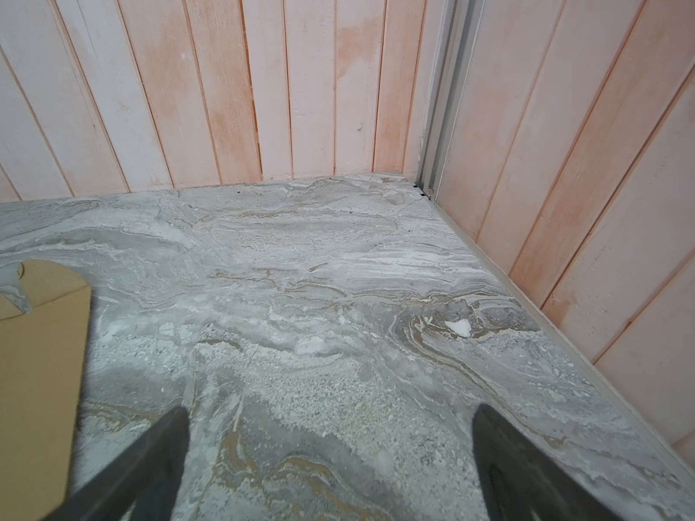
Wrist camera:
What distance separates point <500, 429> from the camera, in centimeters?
8.3

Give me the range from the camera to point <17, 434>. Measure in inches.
6.8

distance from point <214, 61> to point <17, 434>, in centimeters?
40.2

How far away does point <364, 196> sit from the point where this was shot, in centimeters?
43.3

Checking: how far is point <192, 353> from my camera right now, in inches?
8.9

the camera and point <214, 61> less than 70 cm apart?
Yep

